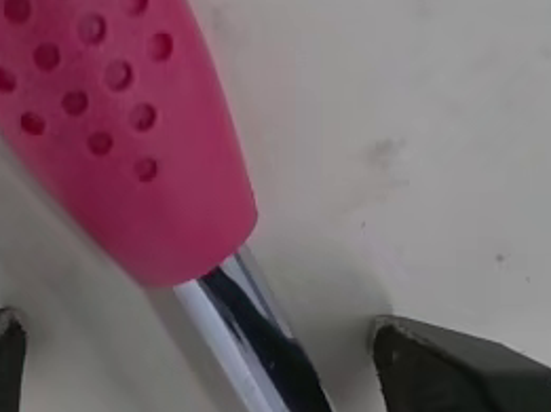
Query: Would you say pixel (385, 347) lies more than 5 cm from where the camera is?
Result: yes
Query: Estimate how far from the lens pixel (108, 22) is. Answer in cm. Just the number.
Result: 7.4
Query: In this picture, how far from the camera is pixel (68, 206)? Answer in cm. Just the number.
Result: 7.6
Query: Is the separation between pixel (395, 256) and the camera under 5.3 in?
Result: yes
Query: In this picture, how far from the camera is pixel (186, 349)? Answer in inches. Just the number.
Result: 3.8
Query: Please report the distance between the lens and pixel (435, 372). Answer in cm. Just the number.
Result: 8.7
